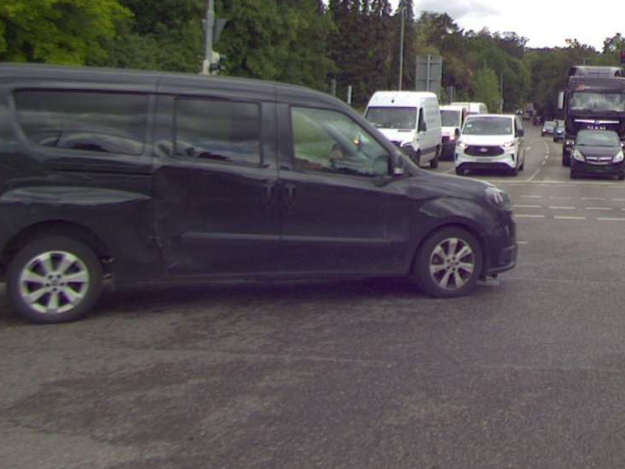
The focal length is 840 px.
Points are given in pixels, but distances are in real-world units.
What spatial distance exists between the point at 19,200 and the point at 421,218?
3.00 meters

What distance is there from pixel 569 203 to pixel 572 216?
2368 mm

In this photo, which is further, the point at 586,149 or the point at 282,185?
the point at 586,149

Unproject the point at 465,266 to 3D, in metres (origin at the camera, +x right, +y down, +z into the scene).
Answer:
(1.34, 0.28, 7.35)

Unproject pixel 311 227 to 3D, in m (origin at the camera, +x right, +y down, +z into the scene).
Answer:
(0.01, -0.06, 6.93)

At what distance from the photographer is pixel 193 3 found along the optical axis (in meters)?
46.4

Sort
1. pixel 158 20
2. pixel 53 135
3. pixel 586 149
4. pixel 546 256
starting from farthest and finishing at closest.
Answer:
1. pixel 158 20
2. pixel 586 149
3. pixel 546 256
4. pixel 53 135

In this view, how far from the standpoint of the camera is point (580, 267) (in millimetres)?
8727

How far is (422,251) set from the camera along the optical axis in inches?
286

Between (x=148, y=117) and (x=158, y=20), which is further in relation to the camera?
(x=158, y=20)

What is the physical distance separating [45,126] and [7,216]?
0.65 meters

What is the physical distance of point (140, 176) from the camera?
6631mm

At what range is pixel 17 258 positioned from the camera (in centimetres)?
657

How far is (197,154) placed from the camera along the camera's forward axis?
6.92 metres

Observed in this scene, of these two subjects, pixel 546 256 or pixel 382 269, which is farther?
pixel 546 256

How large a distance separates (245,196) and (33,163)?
148cm

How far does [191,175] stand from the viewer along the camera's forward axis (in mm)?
6686

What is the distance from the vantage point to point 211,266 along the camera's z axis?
6869 mm

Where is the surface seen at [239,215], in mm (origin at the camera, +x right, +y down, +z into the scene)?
(-538, -150, 6814)

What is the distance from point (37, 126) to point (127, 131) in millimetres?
598

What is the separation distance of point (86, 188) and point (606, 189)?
612 inches

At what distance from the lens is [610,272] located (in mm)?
8430

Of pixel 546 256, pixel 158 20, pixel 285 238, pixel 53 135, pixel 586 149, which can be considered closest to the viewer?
pixel 53 135
